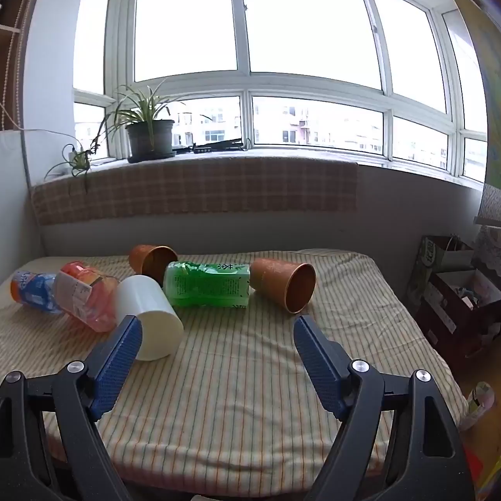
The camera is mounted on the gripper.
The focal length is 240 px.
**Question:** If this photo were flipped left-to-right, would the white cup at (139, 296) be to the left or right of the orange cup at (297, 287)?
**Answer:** right

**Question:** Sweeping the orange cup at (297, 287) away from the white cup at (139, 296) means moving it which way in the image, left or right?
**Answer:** right

